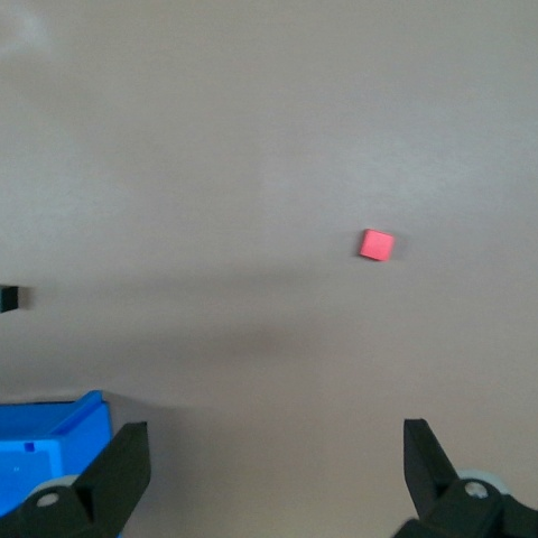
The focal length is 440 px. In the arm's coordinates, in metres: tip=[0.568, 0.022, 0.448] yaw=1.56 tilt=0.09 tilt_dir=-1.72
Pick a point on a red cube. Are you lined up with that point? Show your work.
Red cube: at (377, 244)
Going straight down, the gripper lands at: (321, 280)
Gap right in the picture ≈ 0.074 m
Gap up in the picture ≈ 0.050 m
Picture right, in the arm's axes = (cos(yaw), sin(yaw)) = (cos(1.56), sin(1.56)) = (0.011, 1.000)
Picture up, in the arm's axes = (-sin(yaw), cos(yaw)) = (-1.000, 0.011)
Move = gap right · picture right + gap up · picture up = 0.074 · (0.011, 1.000) + 0.050 · (-1.000, 0.011) = (-0.049, 0.075) m
Target = tip + move = (0.568, 0.022) + (-0.049, 0.075) = (0.519, 0.097) m
Length of the move = √((-0.049)² + 0.075²) = 0.090 m
Lined up (within 0.02 m)? 0.090 ≥ 0.02, so no
